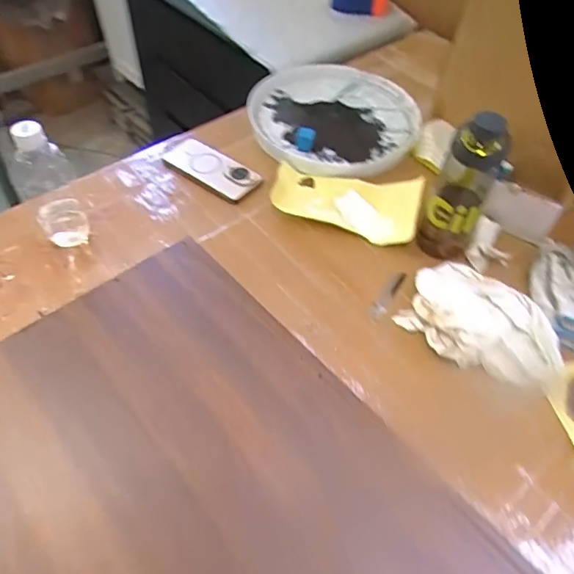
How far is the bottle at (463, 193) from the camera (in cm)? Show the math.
Opposite edges: (495, 111), (432, 257)
Actual size across the line of sight ≈ 21.5 cm
Apparent size = √((495 − 432)² + (257 − 111)²) = 159 px
Focal length ≈ 500 px
Depth = focal length × actual size / apparent size = 500 × 21.5 / 159 = 67.6 cm
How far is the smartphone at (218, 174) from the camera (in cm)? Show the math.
Opposite edges: (173, 147), (251, 191)
Actual size across the line of sight ≈ 14.7 cm
Apparent size = √((251 − 173)² + (191 − 147)²) = 90 px
Depth = focal length × actual size / apparent size = 500 × 14.7 / 90 = 81.7 cm
